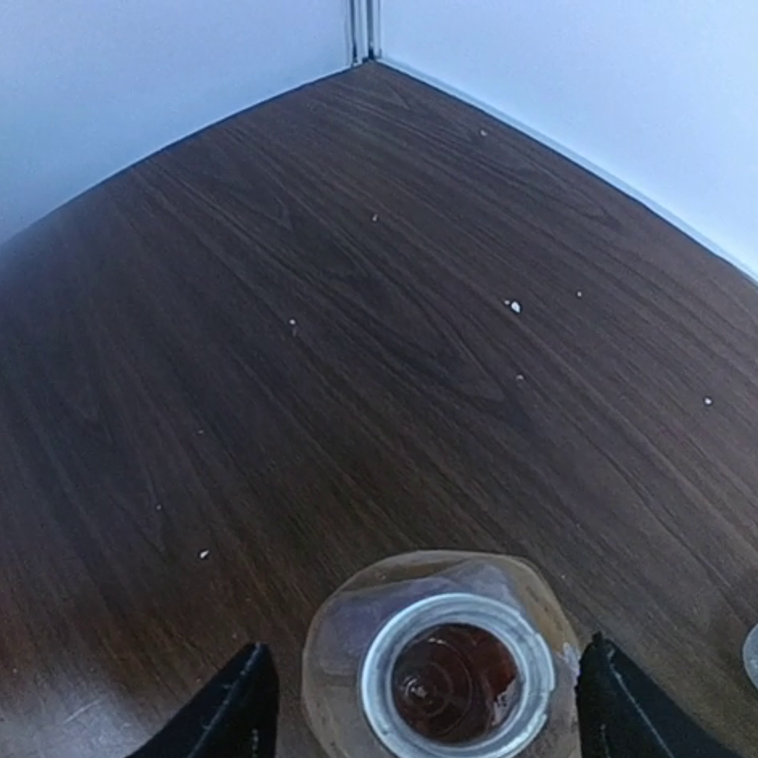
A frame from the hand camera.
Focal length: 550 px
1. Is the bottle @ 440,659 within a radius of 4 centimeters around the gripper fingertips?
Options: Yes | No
Yes
